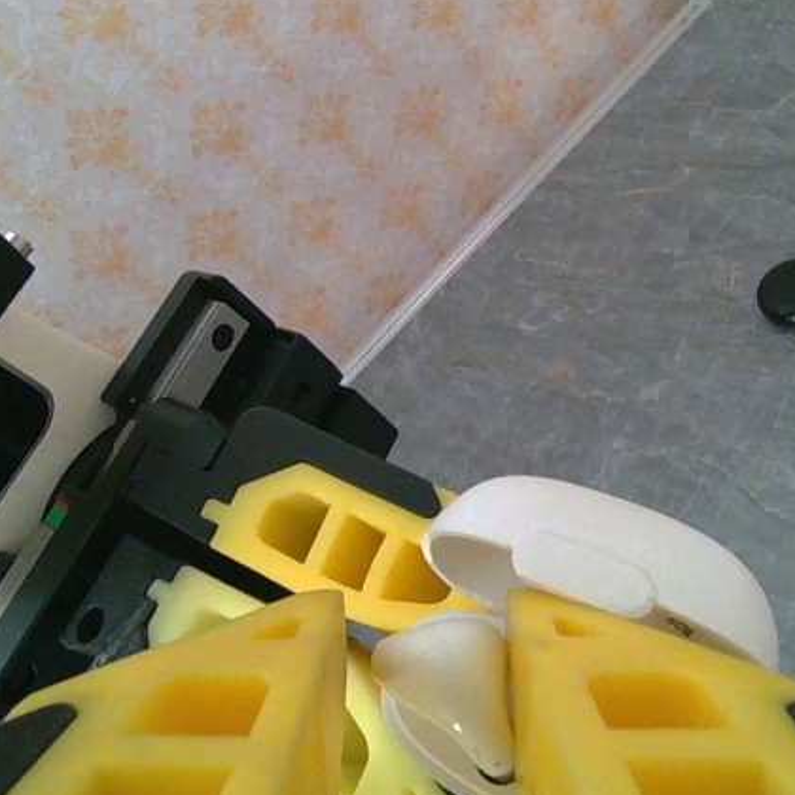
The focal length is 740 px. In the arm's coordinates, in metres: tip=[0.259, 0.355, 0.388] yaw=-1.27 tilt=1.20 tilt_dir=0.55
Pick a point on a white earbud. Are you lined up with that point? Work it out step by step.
White earbud: pixel (453, 710)
Where the gripper would land if lowered vertically: (427, 624)
Offset right in the image ≈ 0.004 m
Offset up in the image ≈ -0.011 m
Image right, in the arm's axes = (cos(yaw), sin(yaw)) = (cos(-1.27), sin(-1.27)) = (0.296, -0.955)
Image up, in the arm's axes = (-sin(yaw), cos(yaw)) = (0.955, 0.296)
Move = offset right × image right + offset up × image up = 0.004 × (0.296, -0.955) + (-0.011) × (0.955, 0.296) = (-0.009, -0.007) m
Goal = tip + move = (0.259, 0.355) + (-0.009, -0.007) = (0.250, 0.348) m
Length of the move = √((-0.009)² + (-0.007)²) = 0.011 m
Lined up (within 0.02 m)? 0.011 < 0.02, so yes
